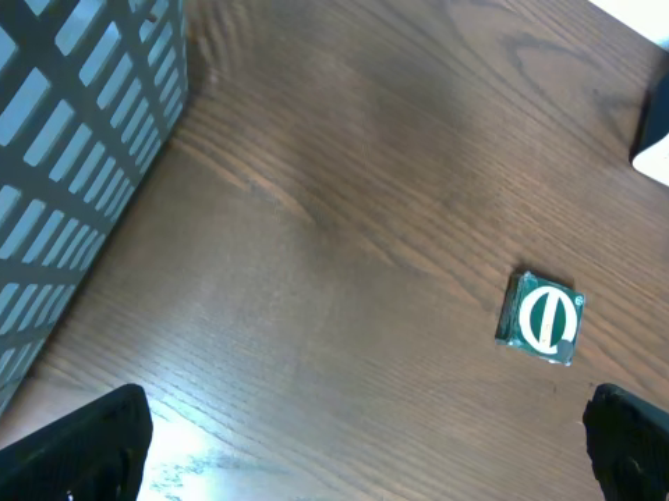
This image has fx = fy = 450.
Measured from the camera, the surface at column 85, row 99 is 18.7 cm away.
In terms of distance to the camera, between the surface at column 236, row 462 and the surface at column 616, row 74 the larger belongs to the surface at column 616, row 74.
Between the surface at column 588, row 330 and the surface at column 480, row 415, the distance is 13.2 cm.
Taking depth into account, the surface at column 616, row 74 and the surface at column 85, row 99 are 48.7 cm apart.
The z-distance from the camera to the surface at column 480, row 415 is 37.6 cm.
